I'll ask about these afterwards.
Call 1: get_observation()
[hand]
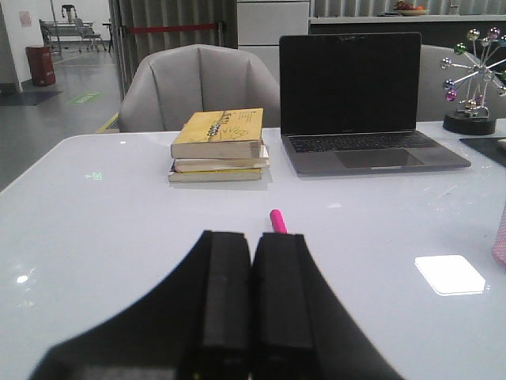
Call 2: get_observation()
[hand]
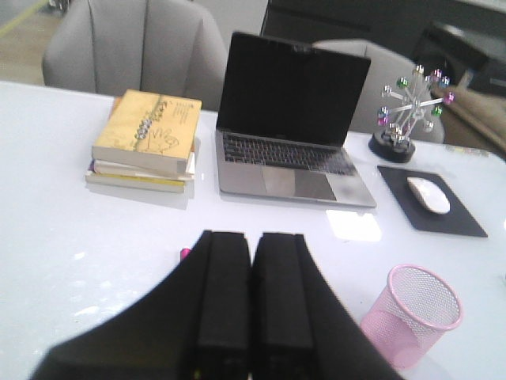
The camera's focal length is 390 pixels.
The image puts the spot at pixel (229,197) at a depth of 0.670 metres.
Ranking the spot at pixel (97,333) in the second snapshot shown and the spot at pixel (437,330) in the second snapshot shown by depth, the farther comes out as the spot at pixel (437,330) in the second snapshot shown.
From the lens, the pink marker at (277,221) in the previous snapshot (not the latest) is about 0.488 metres away.
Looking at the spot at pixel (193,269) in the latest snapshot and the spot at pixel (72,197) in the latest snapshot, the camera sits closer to the spot at pixel (193,269) in the latest snapshot.
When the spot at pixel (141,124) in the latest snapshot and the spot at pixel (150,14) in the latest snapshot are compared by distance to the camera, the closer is the spot at pixel (141,124) in the latest snapshot.
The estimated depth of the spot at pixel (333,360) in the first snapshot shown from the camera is 0.067 metres.
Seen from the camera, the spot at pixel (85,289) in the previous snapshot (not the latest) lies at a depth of 0.396 metres.
